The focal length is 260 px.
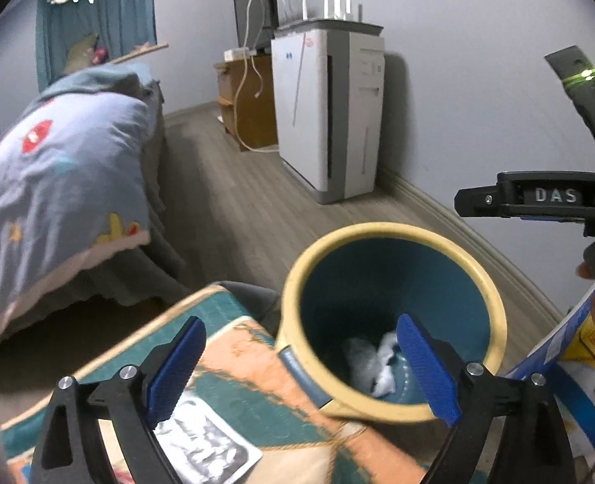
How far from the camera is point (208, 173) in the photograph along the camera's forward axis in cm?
111.0

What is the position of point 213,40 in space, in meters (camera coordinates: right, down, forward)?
(-0.889, -2.099, 1.950)

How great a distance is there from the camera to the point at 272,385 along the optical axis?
0.217m

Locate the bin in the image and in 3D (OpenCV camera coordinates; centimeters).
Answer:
(390, 414), at (7.4, 13.9, 16.3)

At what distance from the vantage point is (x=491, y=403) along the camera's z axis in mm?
46

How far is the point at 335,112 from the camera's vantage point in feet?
2.180

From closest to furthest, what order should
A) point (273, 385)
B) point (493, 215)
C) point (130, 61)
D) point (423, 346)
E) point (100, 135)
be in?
point (423, 346) → point (493, 215) → point (273, 385) → point (100, 135) → point (130, 61)

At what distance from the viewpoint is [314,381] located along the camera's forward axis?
0.194 meters

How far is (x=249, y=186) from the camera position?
3.243 feet

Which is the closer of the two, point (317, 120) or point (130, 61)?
point (317, 120)

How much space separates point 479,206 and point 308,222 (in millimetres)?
676

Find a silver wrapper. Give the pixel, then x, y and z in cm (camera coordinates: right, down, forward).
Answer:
[207, 448], at (-8.2, 18.3, 16.4)

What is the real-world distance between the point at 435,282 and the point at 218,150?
132.1 cm

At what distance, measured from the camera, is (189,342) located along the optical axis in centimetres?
9.2

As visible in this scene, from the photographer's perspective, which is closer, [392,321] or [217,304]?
[217,304]

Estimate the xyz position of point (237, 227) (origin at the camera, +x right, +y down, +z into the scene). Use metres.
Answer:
(-0.190, -0.048, 0.793)

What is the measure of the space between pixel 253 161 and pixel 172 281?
0.824 m

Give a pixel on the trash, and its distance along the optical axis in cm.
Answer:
(371, 366), 40.5 cm

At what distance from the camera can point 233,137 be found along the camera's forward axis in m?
1.422

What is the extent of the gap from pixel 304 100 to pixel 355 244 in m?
0.565
